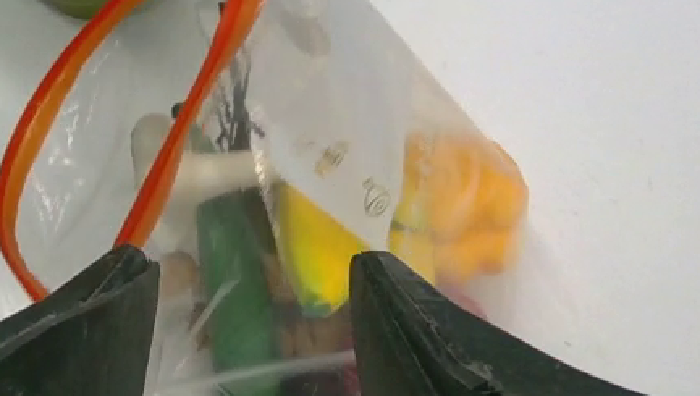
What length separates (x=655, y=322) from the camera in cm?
42.5

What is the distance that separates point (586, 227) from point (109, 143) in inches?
11.88

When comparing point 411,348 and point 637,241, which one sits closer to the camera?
point 411,348

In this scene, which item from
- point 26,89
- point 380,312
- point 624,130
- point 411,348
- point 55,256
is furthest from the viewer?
point 624,130

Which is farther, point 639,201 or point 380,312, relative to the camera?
point 639,201

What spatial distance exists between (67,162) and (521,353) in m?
0.392

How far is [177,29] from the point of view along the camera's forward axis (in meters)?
0.473

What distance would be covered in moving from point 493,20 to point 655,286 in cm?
20.4

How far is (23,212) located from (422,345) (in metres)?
0.381

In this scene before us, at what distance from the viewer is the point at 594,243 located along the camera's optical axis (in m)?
0.440

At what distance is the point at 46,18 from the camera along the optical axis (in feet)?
1.531

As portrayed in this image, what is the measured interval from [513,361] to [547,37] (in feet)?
1.457

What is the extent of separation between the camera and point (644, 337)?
42.1cm

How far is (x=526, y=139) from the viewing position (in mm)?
464

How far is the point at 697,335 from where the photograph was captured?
42.4cm

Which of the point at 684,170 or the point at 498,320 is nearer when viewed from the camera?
the point at 498,320

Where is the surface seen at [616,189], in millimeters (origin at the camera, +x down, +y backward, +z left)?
(-5, -456, -164)

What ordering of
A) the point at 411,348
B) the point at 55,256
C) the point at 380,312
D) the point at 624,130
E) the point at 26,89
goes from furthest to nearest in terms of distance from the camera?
the point at 624,130 → the point at 26,89 → the point at 55,256 → the point at 380,312 → the point at 411,348

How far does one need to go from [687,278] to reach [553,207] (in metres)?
0.085

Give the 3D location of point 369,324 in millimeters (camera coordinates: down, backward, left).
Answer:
(23, -131, -3)

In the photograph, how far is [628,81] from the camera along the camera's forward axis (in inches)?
19.24

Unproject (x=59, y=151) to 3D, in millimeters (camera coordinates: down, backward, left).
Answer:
(-30, -429, 187)

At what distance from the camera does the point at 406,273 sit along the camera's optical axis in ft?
0.424
